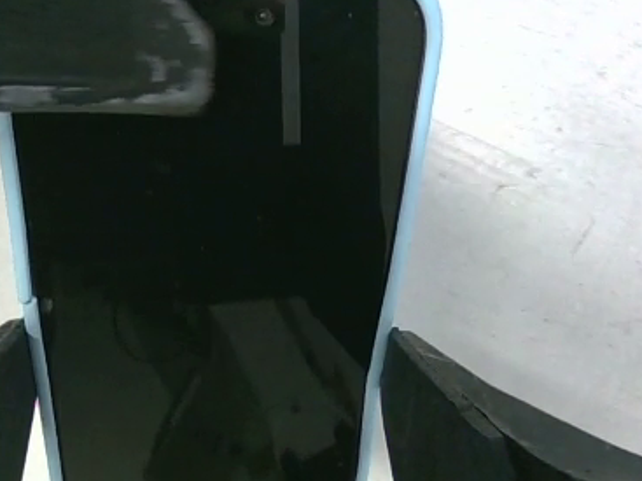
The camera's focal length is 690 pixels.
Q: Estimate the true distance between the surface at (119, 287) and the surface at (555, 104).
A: roughly 14.6 centimeters
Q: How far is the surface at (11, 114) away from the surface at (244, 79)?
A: roughly 3.9 centimeters
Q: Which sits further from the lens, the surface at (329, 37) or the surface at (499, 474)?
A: the surface at (329, 37)
